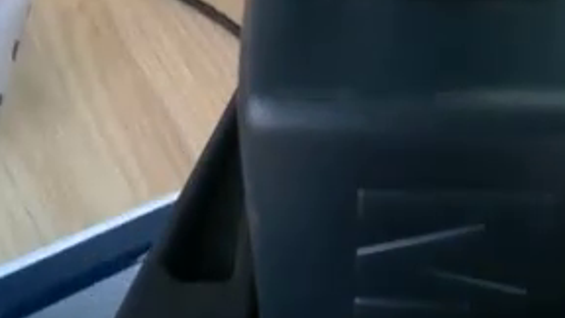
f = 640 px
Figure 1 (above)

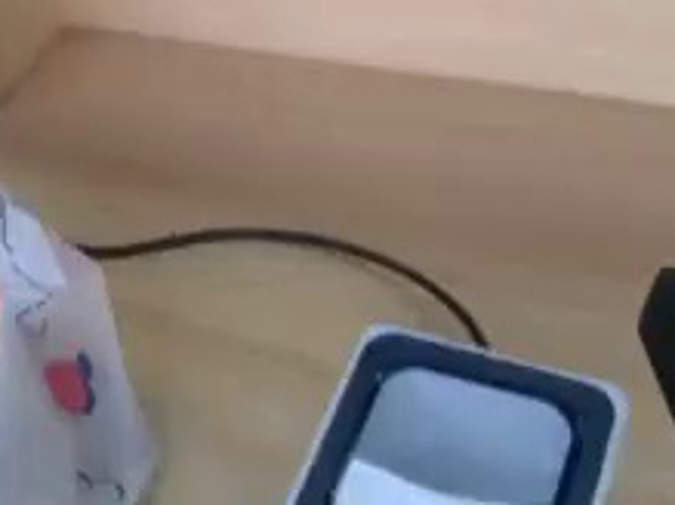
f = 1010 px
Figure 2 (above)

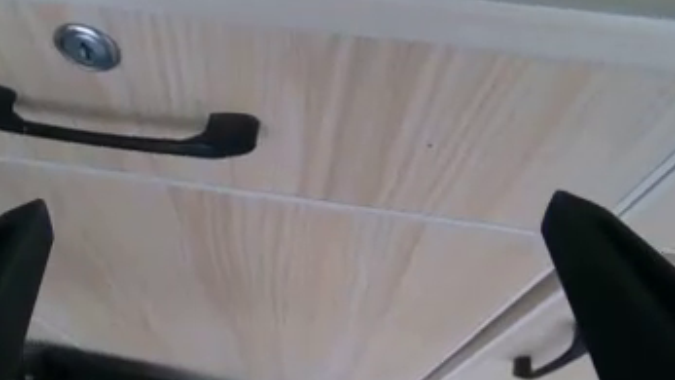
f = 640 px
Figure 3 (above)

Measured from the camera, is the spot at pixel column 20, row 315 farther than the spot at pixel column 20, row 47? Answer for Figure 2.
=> no
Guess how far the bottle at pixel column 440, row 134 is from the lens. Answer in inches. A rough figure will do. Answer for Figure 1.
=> 2 inches
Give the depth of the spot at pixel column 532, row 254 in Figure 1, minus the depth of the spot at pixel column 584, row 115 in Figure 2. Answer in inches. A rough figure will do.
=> -21 inches
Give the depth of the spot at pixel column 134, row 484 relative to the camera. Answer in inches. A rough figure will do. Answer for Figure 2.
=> 14 inches
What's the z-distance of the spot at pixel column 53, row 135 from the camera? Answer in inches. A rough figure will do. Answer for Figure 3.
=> 11 inches
